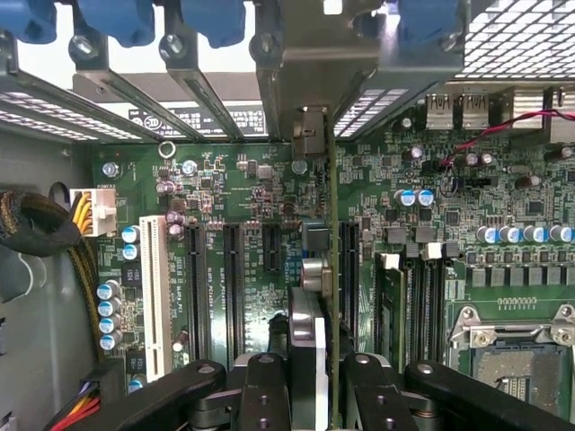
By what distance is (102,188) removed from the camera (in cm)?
18.8

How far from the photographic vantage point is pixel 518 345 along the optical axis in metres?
0.196

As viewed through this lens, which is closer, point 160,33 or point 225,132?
point 160,33

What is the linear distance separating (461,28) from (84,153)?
0.184 m

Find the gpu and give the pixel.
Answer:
(331, 270)

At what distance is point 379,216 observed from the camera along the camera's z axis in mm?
191

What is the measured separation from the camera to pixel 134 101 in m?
0.109

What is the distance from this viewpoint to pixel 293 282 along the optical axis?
19.3 cm

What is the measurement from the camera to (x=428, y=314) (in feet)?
0.634

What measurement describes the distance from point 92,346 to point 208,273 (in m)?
0.077

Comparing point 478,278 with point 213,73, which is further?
point 478,278

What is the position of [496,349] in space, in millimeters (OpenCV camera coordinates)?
(117, 73, 195)

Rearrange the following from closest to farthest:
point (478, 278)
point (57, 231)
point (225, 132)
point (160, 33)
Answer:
point (160, 33)
point (57, 231)
point (225, 132)
point (478, 278)

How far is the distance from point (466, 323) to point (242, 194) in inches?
5.64

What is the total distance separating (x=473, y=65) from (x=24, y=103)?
0.155 m

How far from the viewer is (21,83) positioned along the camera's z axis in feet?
0.280

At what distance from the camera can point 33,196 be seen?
14.2 centimetres

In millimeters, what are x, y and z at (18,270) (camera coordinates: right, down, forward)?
(-109, 21, 142)

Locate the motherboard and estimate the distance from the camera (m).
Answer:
(225,179), 0.188 m
